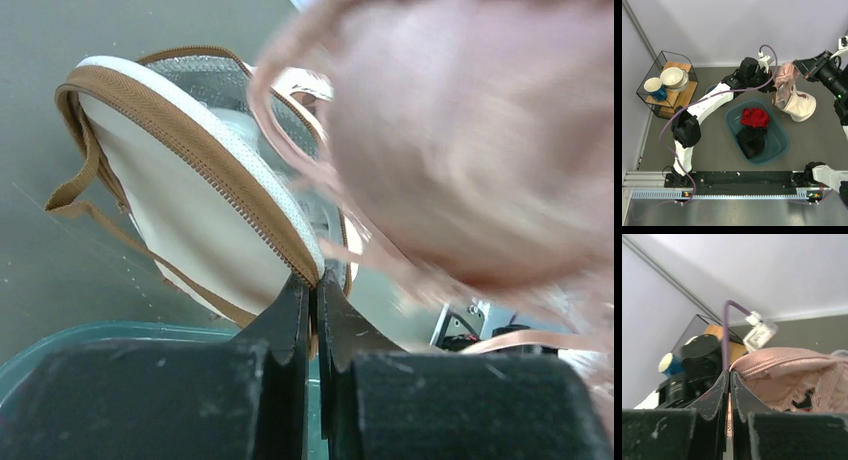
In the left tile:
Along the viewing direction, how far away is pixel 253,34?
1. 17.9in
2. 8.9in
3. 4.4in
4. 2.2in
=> 1.
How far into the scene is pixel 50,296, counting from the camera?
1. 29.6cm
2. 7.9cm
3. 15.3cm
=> 1.
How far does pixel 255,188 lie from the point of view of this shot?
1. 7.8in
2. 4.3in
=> 2.
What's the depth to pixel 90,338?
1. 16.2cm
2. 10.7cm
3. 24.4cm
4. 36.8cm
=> 3.
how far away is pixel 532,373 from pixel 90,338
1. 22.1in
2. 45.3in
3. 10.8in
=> 3.
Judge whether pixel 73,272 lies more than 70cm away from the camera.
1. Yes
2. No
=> 2.
